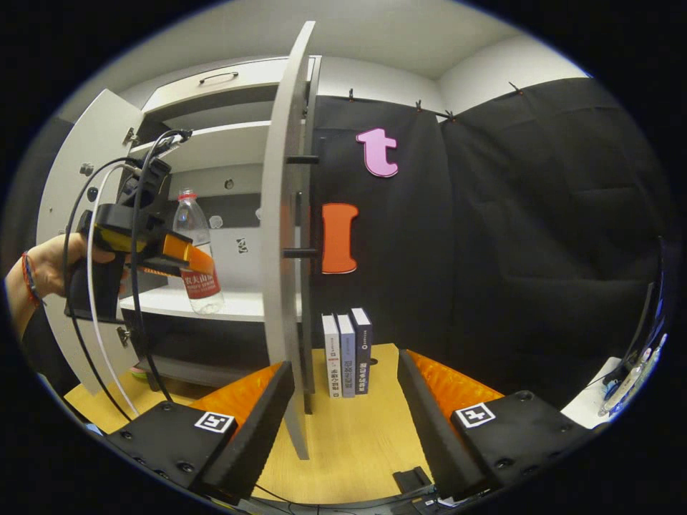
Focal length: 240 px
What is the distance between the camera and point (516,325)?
~690 mm

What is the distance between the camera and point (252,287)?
~714 mm

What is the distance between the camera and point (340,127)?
~887 mm

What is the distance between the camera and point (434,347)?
~995 mm

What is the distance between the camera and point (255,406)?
~80 mm

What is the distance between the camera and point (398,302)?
~947 mm

